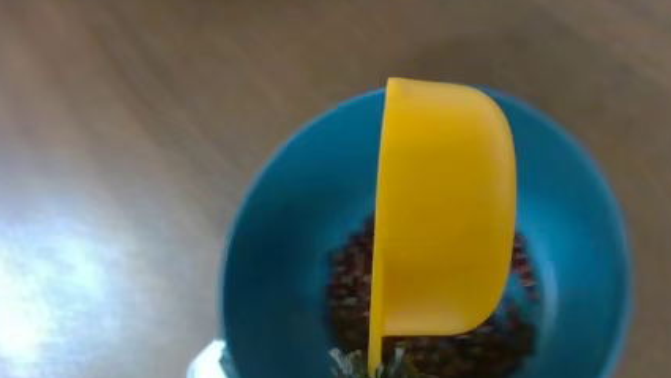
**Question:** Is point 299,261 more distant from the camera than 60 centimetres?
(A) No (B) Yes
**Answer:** (A) No

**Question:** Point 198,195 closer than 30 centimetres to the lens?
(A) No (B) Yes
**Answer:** (A) No

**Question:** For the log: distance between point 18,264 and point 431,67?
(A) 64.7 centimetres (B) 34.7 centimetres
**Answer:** (B) 34.7 centimetres

